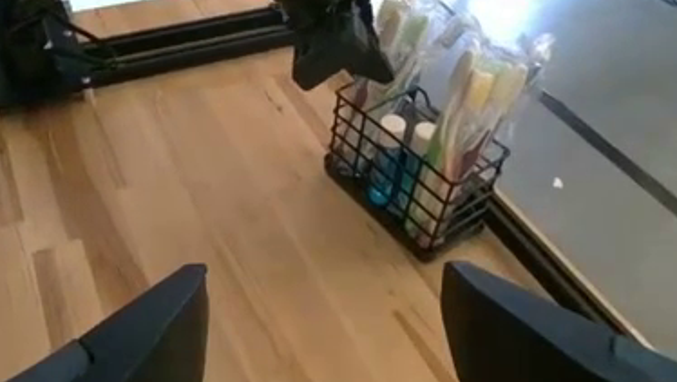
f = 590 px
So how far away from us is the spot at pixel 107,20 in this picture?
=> 30.2 inches.
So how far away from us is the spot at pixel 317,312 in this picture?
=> 19.6 inches.
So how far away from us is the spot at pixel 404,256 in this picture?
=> 21.8 inches.
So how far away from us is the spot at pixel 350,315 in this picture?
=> 19.7 inches.
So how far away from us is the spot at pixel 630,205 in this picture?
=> 75.0 inches.
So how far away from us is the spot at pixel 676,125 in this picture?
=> 88.3 inches.
